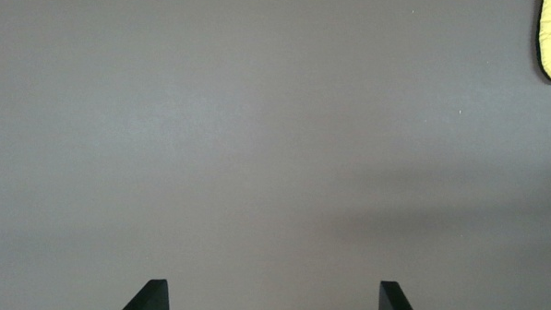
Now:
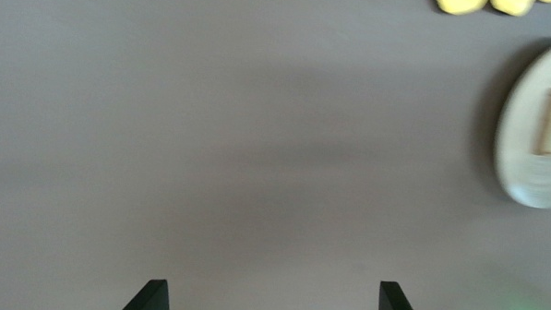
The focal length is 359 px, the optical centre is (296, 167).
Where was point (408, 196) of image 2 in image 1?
[546, 252]
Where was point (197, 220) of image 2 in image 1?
[348, 266]
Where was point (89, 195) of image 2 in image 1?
[270, 240]
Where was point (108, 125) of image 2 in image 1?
[286, 188]
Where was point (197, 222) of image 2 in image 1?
[347, 267]
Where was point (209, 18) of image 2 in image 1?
[357, 109]
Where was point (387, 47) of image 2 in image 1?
[504, 117]
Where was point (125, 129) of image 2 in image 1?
[298, 191]
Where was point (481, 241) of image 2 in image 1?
out of view
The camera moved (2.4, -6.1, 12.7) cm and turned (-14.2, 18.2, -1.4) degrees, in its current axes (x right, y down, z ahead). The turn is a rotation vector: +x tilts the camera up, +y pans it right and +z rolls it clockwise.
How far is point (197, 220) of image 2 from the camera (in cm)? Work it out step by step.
Match in image 1: (348, 266)
Lens distortion: small
Corrected for the turn = (348, 266) rotated by (14.2, -18.2, 1.4) degrees = (231, 174)
Shift in y = 174 - 220 = -46 px
Pixels from centre = 174 - 167 = 7 px
Depth = (focal length · move down - pixels from centre · move ahead) / shift = (359 · (-6.1) - 7 · 12.7) / (-46) = (-2189.9 - 88.9) / (-46) = -2278.8 / (-46) = 49.5 cm
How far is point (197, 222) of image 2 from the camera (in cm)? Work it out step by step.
Match in image 1: (347, 267)
Lens distortion: small
Corrected for the turn = (347, 267) rotated by (14.2, -18.2, 1.4) degrees = (230, 175)
Shift in y = 175 - 222 = -47 px
Pixels from centre = 175 - 167 = 8 px
Depth = (focal length · move down - pixels from centre · move ahead) / shift = (359 · (-6.1) - 8 · 12.7) / (-47) = (-2189.9 - 101.6) / (-47) = -2291.5 / (-47) = 48.8 cm
